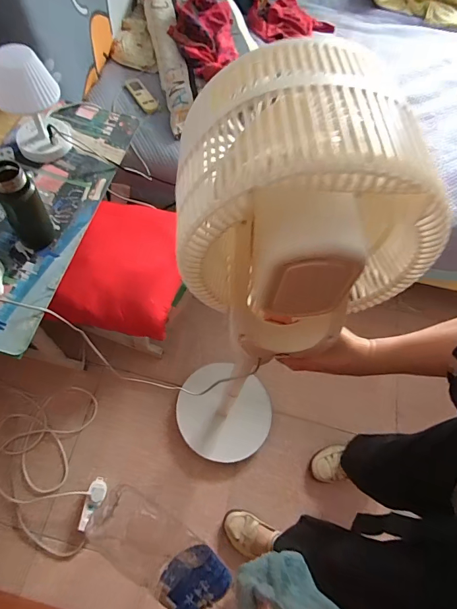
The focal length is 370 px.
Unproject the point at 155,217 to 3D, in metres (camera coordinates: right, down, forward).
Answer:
(-0.208, -0.248, 1.018)

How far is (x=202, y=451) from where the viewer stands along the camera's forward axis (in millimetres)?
1108

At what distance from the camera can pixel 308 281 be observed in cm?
33.9

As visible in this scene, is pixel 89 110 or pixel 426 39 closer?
pixel 89 110

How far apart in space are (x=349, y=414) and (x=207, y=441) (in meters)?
0.467

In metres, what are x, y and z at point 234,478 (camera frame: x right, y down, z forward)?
(0.012, 0.517, 1.125)

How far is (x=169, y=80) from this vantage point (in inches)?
43.15

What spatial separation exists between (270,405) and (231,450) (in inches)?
7.64

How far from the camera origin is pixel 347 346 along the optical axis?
1.541ft

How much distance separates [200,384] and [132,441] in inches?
10.35

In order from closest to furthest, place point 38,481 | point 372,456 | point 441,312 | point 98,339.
point 372,456 < point 38,481 < point 98,339 < point 441,312

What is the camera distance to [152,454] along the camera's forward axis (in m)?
1.091

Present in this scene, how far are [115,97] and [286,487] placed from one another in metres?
1.303

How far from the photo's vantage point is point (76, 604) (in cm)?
91.8

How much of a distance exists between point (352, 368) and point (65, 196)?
0.704m

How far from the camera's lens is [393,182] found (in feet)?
0.890

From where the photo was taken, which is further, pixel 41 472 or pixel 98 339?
pixel 98 339

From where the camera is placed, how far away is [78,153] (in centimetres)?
85.4

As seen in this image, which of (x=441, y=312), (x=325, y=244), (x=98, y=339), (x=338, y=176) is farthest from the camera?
(x=441, y=312)

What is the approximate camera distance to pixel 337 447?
116.4 cm

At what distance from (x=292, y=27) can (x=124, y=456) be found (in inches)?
62.71

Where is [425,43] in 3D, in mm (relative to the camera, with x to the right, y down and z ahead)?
(747, -1003, 1441)

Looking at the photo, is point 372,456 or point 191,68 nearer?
point 372,456
